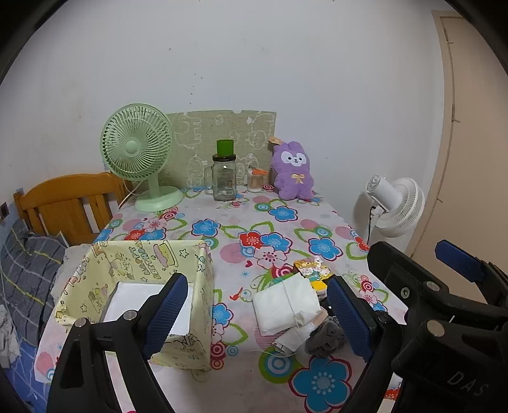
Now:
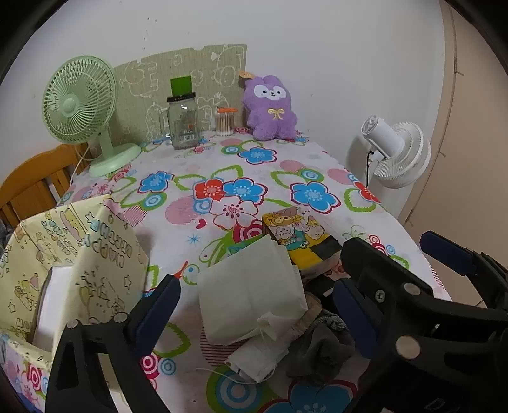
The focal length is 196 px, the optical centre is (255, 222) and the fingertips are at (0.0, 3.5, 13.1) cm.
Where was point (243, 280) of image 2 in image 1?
[286, 296]
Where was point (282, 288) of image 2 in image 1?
[308, 300]
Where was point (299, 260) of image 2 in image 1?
[316, 286]
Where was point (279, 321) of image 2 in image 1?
[307, 317]
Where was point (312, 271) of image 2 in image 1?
[323, 293]
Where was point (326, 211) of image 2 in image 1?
[333, 259]
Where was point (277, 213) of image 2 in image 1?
[302, 260]
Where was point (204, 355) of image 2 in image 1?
[257, 342]
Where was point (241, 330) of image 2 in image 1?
[285, 323]
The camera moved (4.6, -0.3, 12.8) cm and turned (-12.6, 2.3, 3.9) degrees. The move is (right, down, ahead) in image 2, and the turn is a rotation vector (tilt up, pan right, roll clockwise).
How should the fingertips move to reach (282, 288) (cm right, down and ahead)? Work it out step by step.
In image 1: (308, 300)
Lens distortion: too large to triangulate
Depth by eye ≈ 12.8 cm
Right of the camera ≈ 1.8 cm
Down from the camera ≈ 4.6 cm
Offset = (right, down, depth) - fingertips = (1.8, 4.6, 12.8) - (0.0, 3.5, 13.1) = (1.8, 1.1, -0.3) cm
Between the fingers? yes
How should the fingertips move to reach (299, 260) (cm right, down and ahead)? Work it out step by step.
In image 1: (316, 286)
Lens distortion: too large to triangulate
Depth by eye ≈ 15.4 cm
Right of the camera = (x - centre x) · depth / focal length = (299 - 255) · 15.4 / 196 = 3.5 cm
Down from the camera = (y - centre y) · depth / focal length = (260 - 222) · 15.4 / 196 = 3.0 cm
Offset = (right, down, depth) - fingertips = (3.5, 3.0, 15.4) - (0.0, 3.5, 13.1) = (3.5, -0.5, 2.3) cm
Between the fingers? no
